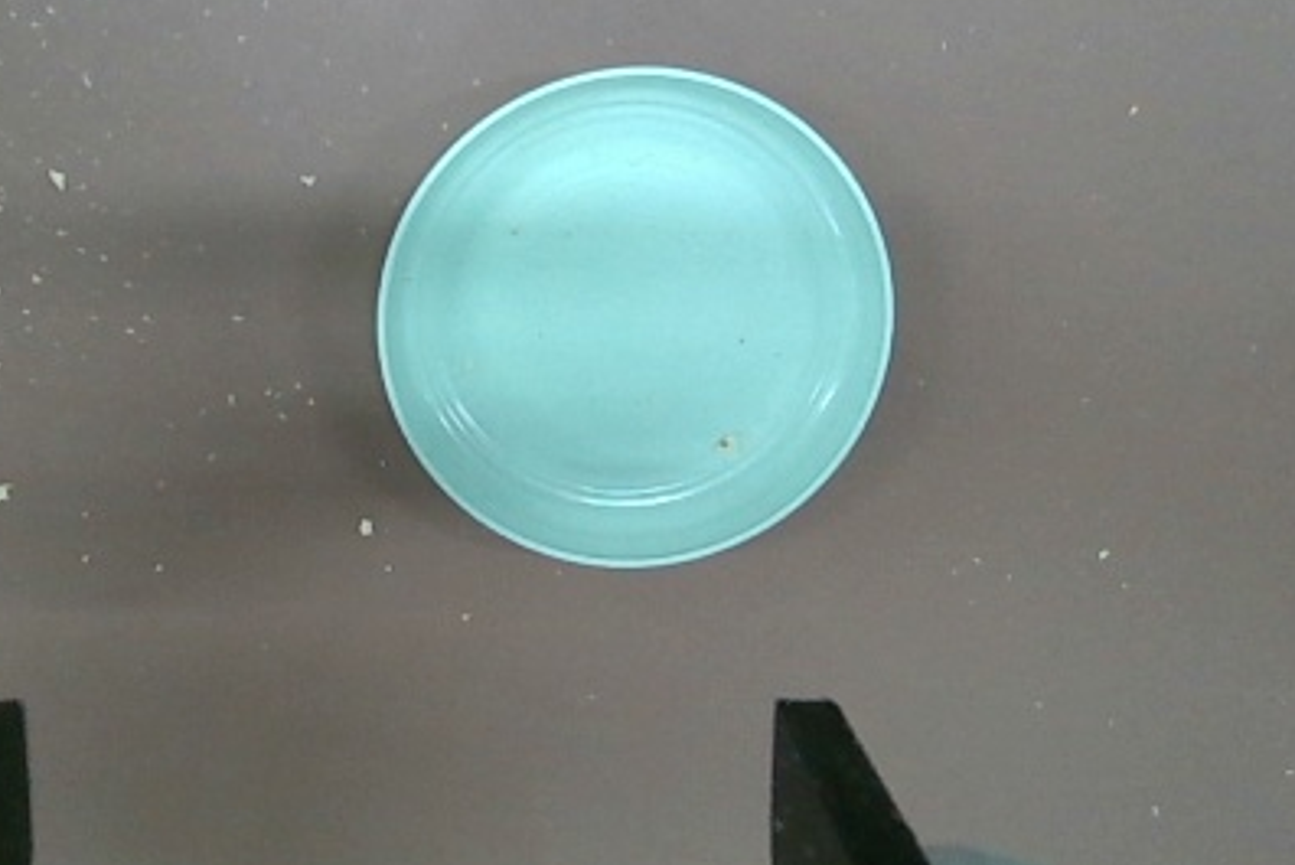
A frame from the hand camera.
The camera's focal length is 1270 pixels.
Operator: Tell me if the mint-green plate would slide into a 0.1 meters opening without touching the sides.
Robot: no
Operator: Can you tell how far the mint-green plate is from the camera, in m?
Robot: 0.502 meters
